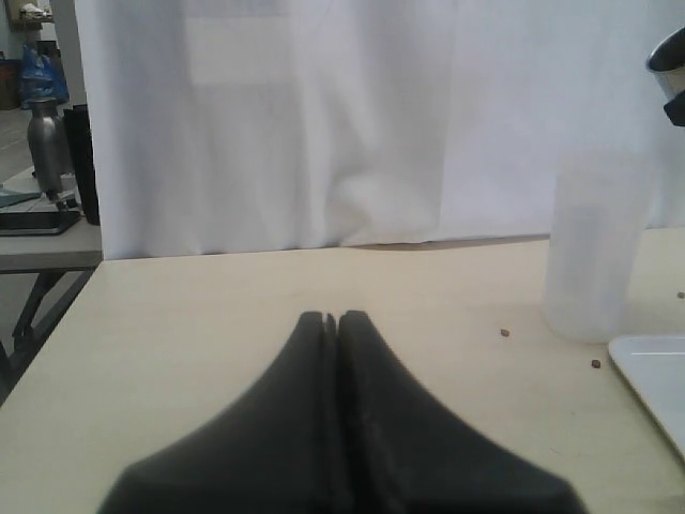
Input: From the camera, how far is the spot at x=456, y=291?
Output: 61.1 cm
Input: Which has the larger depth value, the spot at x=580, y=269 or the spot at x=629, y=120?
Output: the spot at x=629, y=120
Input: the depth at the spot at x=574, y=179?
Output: 45.9 cm
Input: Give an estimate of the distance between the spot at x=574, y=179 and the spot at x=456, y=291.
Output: 20.2 cm
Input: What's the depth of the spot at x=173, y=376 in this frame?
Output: 48.3 cm
